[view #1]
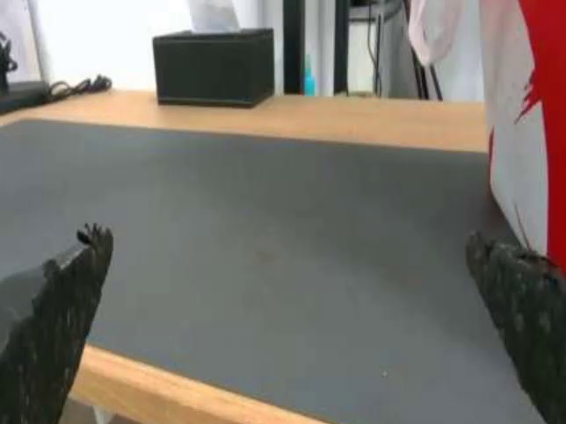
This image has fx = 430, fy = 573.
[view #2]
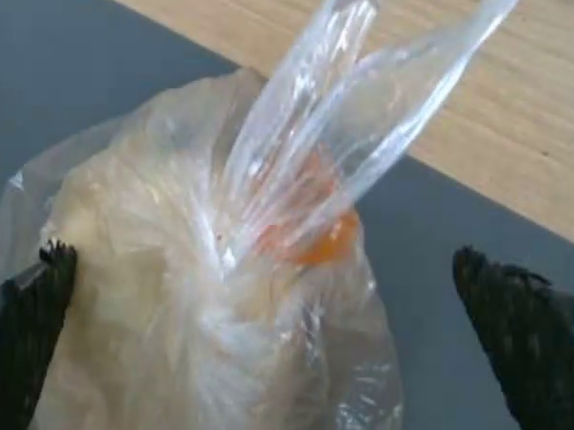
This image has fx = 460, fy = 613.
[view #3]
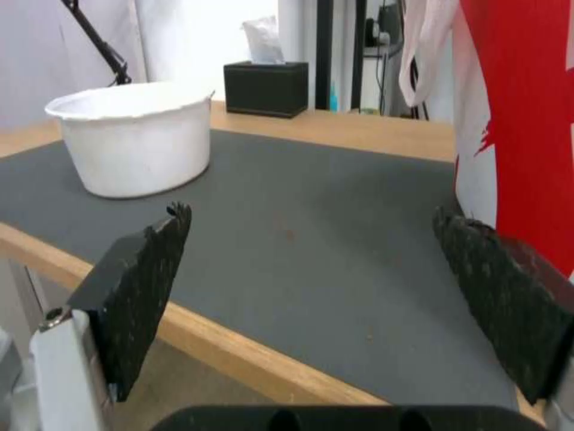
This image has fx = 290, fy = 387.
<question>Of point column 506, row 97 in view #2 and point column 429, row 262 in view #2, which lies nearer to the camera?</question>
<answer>point column 429, row 262 in view #2</answer>
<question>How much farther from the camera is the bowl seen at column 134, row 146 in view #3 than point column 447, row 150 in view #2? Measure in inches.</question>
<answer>6.5</answer>
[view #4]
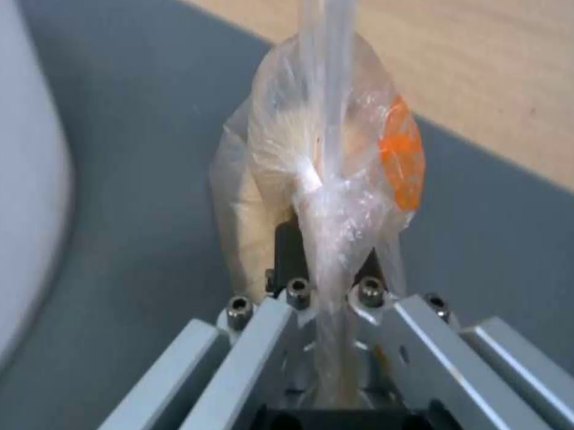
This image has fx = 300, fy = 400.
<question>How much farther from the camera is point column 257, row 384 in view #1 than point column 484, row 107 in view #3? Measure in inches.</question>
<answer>2.1</answer>
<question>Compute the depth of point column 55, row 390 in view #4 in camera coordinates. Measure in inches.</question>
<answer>4.7</answer>
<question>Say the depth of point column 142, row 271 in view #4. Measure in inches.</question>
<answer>5.6</answer>
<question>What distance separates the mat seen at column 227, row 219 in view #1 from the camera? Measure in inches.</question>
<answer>16.8</answer>
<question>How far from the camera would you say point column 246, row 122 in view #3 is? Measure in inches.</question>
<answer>28.5</answer>
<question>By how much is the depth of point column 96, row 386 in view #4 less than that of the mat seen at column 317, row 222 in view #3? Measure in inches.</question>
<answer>9.9</answer>
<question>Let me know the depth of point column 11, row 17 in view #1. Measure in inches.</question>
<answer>39.1</answer>
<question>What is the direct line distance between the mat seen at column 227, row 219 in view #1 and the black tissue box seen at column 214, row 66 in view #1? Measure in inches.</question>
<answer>16.1</answer>
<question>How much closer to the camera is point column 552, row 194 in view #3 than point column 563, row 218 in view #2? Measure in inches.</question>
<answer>1.6</answer>
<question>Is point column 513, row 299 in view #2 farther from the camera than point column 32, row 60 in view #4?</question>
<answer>no</answer>
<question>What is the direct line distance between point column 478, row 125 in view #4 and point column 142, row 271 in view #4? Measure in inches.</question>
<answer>8.6</answer>
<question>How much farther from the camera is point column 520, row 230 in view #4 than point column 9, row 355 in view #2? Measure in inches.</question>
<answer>3.1</answer>
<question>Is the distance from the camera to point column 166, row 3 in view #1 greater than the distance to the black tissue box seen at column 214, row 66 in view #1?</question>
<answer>yes</answer>
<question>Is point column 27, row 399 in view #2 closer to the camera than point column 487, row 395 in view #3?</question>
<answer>yes</answer>
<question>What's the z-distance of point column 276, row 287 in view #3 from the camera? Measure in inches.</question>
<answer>11.3</answer>
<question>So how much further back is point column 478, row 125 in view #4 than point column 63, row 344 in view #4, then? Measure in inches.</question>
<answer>2.9</answer>
